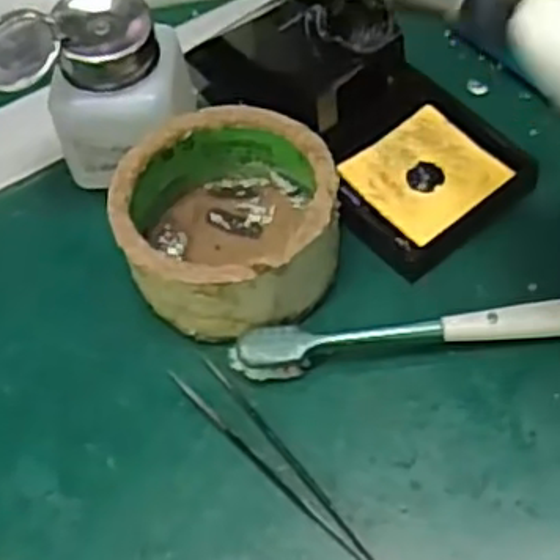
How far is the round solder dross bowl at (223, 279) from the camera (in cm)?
36.6
